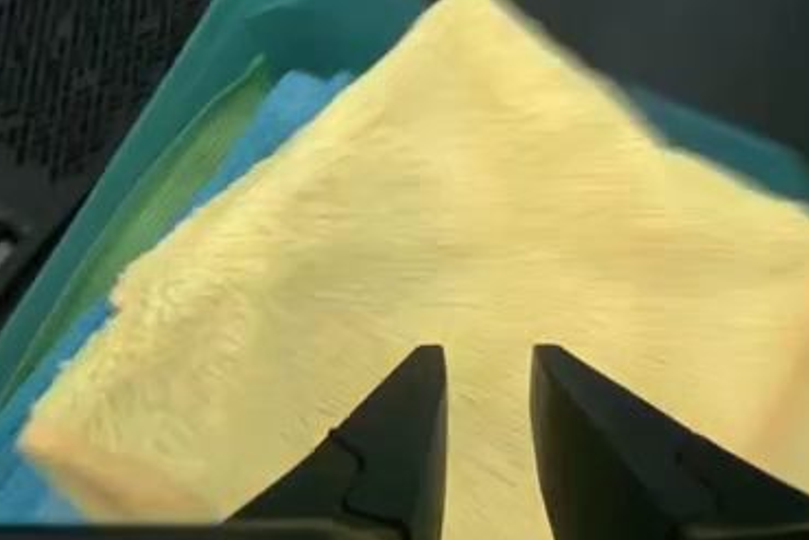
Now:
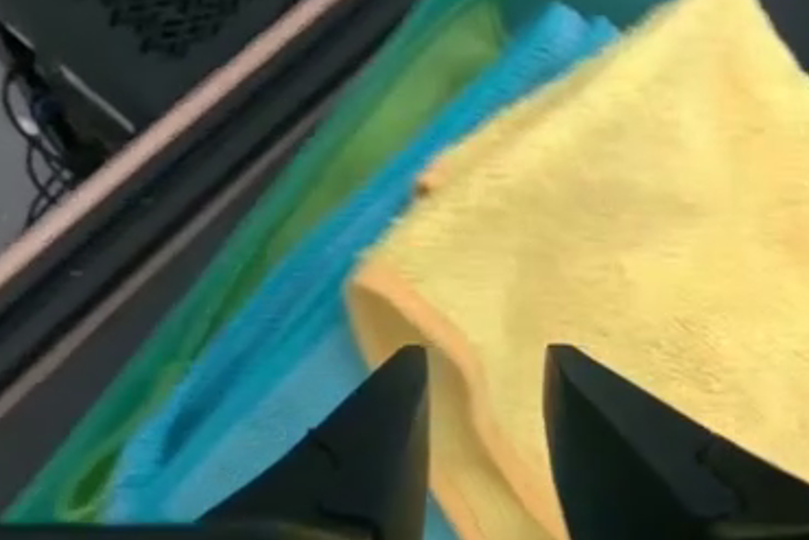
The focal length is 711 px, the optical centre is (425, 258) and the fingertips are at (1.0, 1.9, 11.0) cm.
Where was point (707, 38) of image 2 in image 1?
[446, 62]
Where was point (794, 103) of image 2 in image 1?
[568, 105]
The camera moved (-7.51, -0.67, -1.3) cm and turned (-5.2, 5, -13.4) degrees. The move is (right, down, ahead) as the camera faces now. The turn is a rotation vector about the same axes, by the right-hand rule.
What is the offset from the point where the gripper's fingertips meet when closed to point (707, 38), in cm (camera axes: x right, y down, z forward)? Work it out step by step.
Match in image 1: (446, 62)
Lens distortion: small
With the camera's turn undone = (446, 62) rotated by (5.2, -5, 13.4) degrees = (438, -5)
Shift in x = 438 − 707 = -269 px
Pixels from centre = 438 − 425 = 13 px
Depth = (focal length × move right − pixels from centre × move ahead) / shift = (711 × (-7.51) − 13 × (-1.3)) / (-269) = (-5339.61 − (-16.9)) / (-269) = -5322.71 / (-269) = 19.8 cm
Right of the camera = (x − centre x) × depth / focal length = (707 − 425) × 19.8 / 711 = 7.9 cm
Down from the camera = (y − centre y) × depth / focal length = (38 − 258) × 19.8 / 711 = -6.1 cm
Offset = (right, down, depth) − fingertips = (7.9, -6.1, 19.8) − (1.0, 1.9, 11.0) = (6.9, -8.0, 8.8) cm
Between the fingers? no
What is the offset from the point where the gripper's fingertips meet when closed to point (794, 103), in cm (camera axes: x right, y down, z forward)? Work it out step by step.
Match in image 1: (568, 105)
Lens distortion: small
With the camera's turn undone = (568, 105) rotated by (5.2, -5, 13.4) degrees = (546, 70)
Shift in x = 546 − 794 = -248 px
Pixels from centre = 546 − 425 = 121 px
Depth = (focal length × move right − pixels from centre × move ahead) / shift = (711 × (-7.51) − 121 × (-1.3)) / (-248) = (-5339.61 − (-157.3)) / (-248) = -5182.31 / (-248) = 20.9 cm
Right of the camera ≈ 11.0 cm
Down from the camera ≈ -4.6 cm
Offset = (right, down, depth) − fingertips = (11.0, -4.6, 20.9) − (1.0, 1.9, 11.0) = (10.0, -6.5, 9.9) cm
Between the fingers? no
